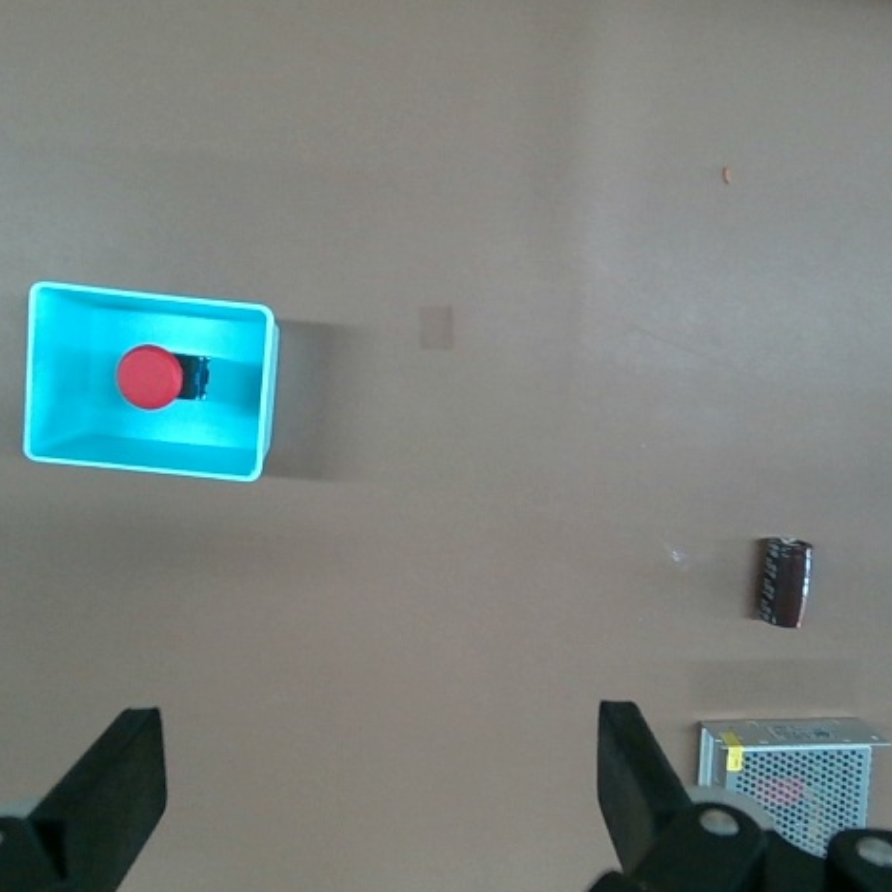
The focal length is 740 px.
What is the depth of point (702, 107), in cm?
50.9
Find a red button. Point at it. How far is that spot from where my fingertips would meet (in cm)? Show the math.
Where the fingertips would meet: pixel (385, 722), depth ≈ 16.4 cm
Red button: pixel (149, 369), depth ≈ 43.7 cm
Ahead = object depth − fingertip depth = 43.7 − 16.4 = 27.3 cm
Right of the fingertips ≈ -15.8 cm
Down from the fingertips ≈ -10.6 cm
Total distance = √(ahead² + right² + down²) = √(27.3² + (-15.8)² + (-10.6)²) = 33.3 cm
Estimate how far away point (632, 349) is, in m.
0.53
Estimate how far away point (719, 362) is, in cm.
53.3
